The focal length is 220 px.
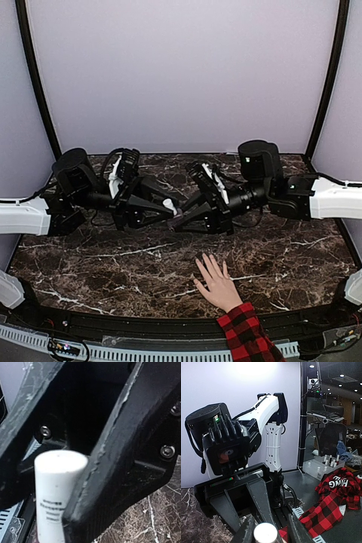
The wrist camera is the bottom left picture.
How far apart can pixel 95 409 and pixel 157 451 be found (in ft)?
0.120

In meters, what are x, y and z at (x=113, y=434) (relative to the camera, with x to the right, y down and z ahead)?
(0.007, -0.005, 0.064)

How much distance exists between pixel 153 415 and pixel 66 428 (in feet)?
0.165

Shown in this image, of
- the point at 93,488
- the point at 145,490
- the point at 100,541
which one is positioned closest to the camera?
the point at 93,488

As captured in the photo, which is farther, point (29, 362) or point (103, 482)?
point (29, 362)

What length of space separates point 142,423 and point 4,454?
43mm

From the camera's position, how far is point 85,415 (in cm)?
11.4

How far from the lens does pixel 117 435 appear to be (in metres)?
0.064

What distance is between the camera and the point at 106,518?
0.226 feet

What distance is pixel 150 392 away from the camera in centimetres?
7.1

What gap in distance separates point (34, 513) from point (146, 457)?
1.253 ft

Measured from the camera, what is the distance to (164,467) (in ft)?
0.336

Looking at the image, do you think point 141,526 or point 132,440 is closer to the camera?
point 132,440

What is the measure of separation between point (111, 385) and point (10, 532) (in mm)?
384

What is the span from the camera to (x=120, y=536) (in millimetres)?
388

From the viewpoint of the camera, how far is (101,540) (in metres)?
0.383

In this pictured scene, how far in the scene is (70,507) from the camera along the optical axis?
0.183 ft

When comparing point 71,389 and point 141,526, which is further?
point 141,526

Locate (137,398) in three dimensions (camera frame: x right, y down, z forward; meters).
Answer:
(0.015, -0.017, 0.070)

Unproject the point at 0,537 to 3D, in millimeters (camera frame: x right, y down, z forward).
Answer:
(-169, 167, 384)

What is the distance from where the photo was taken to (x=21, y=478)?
73 mm

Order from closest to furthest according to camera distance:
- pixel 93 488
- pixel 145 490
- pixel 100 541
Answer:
pixel 93 488, pixel 145 490, pixel 100 541

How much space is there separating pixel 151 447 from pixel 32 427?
0.056 meters
